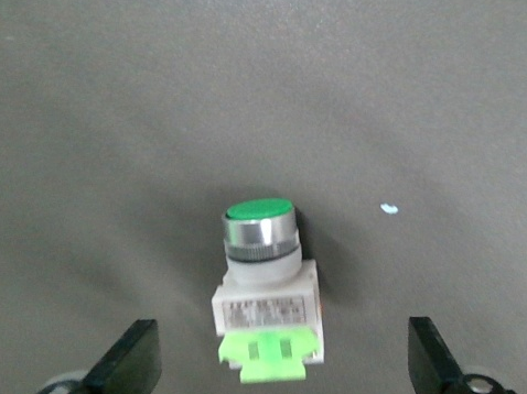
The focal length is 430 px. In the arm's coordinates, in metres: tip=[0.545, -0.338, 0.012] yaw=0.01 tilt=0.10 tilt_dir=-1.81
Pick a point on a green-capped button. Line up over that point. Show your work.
Green-capped button: at (265, 289)
Spot straight below the gripper: (285, 346)
Offset right in the picture ~ -0.006 m
Offset up in the picture ~ 0.027 m
Picture right, in the arm's axes = (cos(yaw), sin(yaw)) = (cos(0.01), sin(0.01)) = (1.000, 0.010)
Picture up, in the arm's axes = (-sin(yaw), cos(yaw)) = (-0.010, 1.000)
Move = offset right * picture right + offset up * picture up = -0.006 * (1.000, 0.010) + 0.027 * (-0.010, 1.000) = (-0.006, 0.027) m
Target = tip + move = (0.545, -0.338) + (-0.006, 0.027) = (0.539, -0.311) m
Distance to move = sqrt((-0.006)**2 + 0.027**2) = 0.028 m
Already lined up (within 0.02 m)? 0.028 >= 0.02, so no
